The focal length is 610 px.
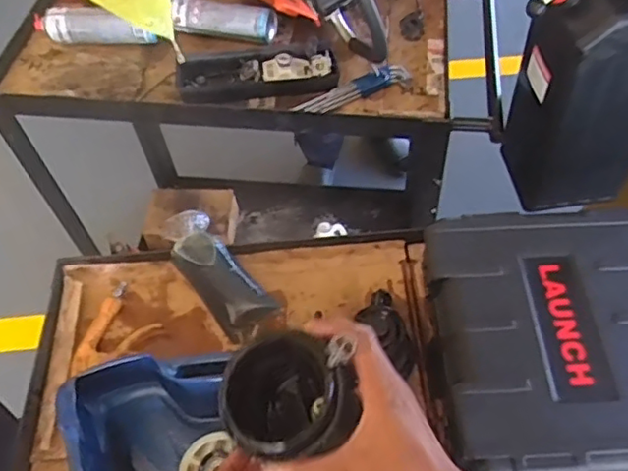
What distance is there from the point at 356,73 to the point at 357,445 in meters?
0.787

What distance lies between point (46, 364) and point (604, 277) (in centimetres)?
68.9

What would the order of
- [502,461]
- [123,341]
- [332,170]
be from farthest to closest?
[332,170], [123,341], [502,461]

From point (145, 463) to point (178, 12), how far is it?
0.792 metres

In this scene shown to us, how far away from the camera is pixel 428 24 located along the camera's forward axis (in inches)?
48.06

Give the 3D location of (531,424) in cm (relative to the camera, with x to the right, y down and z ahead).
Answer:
(21.6, 18.7, 59.7)

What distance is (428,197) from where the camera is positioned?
113.3 centimetres

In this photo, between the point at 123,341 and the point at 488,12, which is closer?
the point at 123,341

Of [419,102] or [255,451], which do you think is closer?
[255,451]

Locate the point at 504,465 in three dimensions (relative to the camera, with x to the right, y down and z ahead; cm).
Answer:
(18.3, 22.0, 57.8)

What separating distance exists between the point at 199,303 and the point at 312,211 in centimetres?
104.7

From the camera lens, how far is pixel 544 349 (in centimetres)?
63.8

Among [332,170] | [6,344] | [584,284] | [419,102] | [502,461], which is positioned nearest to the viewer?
[502,461]

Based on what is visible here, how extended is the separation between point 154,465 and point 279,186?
4.182 ft

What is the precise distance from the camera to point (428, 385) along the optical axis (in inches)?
30.25

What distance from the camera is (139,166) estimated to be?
5.714ft

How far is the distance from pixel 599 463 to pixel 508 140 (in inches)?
25.44

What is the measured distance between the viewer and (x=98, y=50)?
1170mm

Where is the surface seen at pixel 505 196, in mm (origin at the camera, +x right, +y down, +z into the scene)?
(449, -92, 1396)

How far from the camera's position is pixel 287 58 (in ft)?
3.573

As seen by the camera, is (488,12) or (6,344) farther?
(6,344)

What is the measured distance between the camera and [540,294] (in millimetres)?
682

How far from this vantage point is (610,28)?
75.8cm
